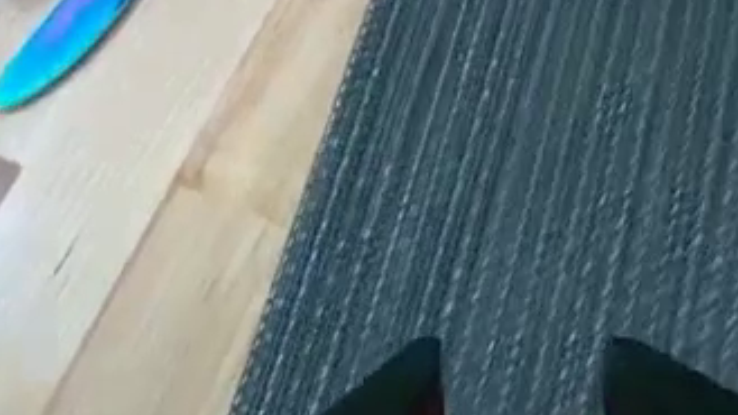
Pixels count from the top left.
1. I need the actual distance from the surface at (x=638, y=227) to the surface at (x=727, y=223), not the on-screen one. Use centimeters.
2.7 cm
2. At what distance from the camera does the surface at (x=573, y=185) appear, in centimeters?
21.9 cm
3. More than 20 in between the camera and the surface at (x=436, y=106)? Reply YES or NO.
NO
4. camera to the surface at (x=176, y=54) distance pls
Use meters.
0.254 m
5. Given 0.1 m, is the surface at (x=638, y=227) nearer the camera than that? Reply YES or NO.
NO
